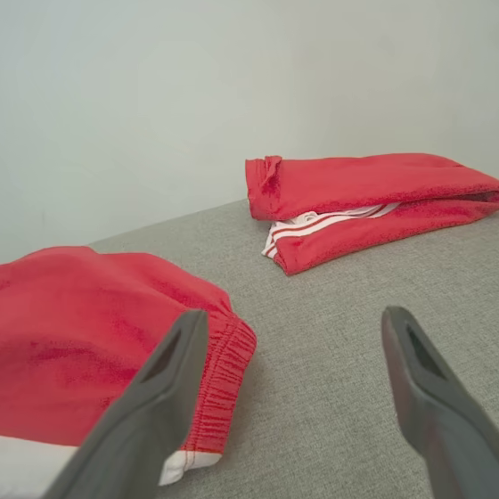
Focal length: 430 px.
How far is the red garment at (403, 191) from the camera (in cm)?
36.1
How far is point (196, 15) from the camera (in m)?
0.52
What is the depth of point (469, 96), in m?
0.66
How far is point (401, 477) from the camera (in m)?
0.19
